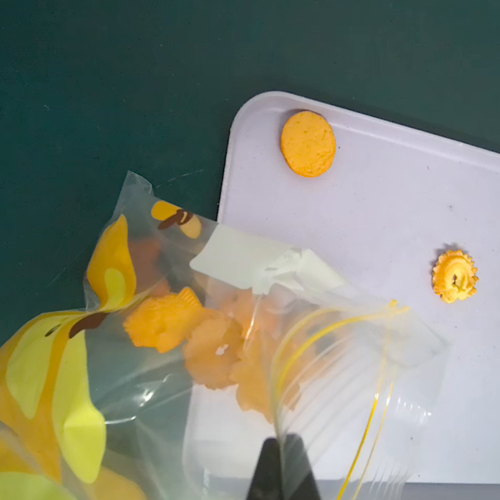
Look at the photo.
When the flower cookie near <455, 275> is spotted before the round cookie near <307, 143> during a straight side-to-side glance across the photo, toward which side, left or right, is the glance moving? Answer in JSON.
Answer: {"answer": "left"}
A puck slides from the flower cookie near <455, 275> horizontally toward the left border of the image. Will it go over the image's central vertical line? Answer in JSON.
Answer: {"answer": "yes"}
